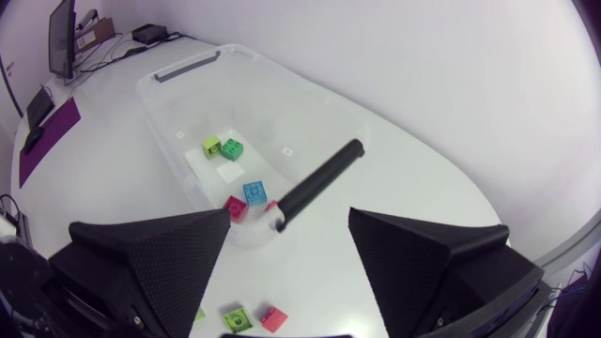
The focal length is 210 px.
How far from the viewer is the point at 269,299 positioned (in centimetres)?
25.0

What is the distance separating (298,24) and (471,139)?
0.561 m

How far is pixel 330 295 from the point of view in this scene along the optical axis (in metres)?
0.261

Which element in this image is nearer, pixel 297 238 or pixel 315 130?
pixel 315 130

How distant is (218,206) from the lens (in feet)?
1.076

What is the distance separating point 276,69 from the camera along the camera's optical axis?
285mm

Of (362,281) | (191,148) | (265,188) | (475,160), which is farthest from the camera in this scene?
(475,160)

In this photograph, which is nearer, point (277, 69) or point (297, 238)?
point (277, 69)

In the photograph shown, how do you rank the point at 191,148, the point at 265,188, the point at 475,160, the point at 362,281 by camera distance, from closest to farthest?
the point at 362,281
the point at 265,188
the point at 191,148
the point at 475,160

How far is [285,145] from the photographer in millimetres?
337

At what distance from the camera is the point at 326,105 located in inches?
9.93

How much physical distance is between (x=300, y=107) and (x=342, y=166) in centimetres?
12.8

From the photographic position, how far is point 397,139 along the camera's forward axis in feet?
1.601

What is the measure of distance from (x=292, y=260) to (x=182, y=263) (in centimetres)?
26.1

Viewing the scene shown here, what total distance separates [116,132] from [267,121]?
1.288ft

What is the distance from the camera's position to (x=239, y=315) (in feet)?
0.716

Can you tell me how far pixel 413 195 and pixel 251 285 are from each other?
1.148 feet

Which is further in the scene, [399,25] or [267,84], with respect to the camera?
[399,25]

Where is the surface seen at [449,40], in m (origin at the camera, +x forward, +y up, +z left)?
(0.314, 0.253, -0.339)

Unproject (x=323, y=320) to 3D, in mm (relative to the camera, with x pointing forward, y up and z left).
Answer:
(236, -230, -44)

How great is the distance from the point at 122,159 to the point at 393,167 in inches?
23.18

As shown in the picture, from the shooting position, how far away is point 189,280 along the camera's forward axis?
62 millimetres

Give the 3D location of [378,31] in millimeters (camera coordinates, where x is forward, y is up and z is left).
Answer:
(404, 295, -202)
